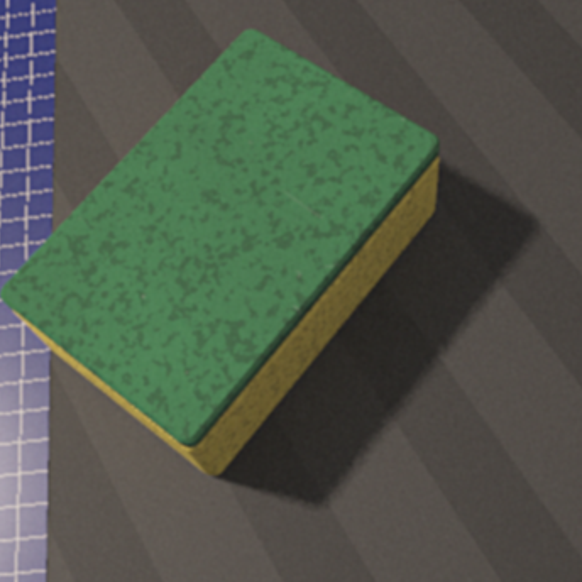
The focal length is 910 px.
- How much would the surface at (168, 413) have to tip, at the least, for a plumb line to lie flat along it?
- 89 degrees.
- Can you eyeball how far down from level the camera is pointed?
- 65 degrees.
